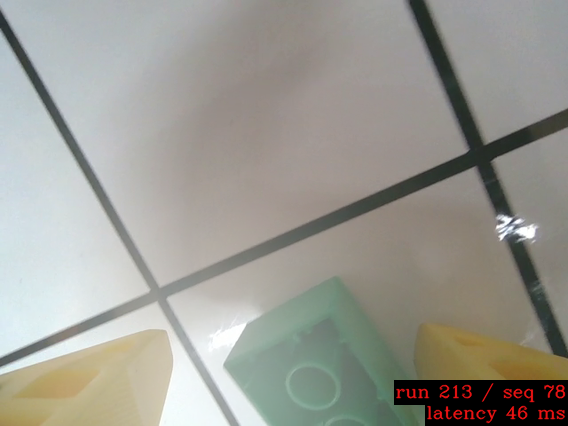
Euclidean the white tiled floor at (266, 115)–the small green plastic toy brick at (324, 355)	0.061 metres
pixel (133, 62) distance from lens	0.093 metres
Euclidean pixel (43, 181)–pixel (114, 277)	0.037 metres
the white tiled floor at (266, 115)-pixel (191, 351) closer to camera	the white tiled floor at (266, 115)
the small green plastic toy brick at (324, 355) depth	0.083 metres
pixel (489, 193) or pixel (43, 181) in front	pixel (489, 193)
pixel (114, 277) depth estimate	0.112 metres
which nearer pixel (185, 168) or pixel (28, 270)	pixel (185, 168)
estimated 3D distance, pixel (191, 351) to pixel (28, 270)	0.063 metres
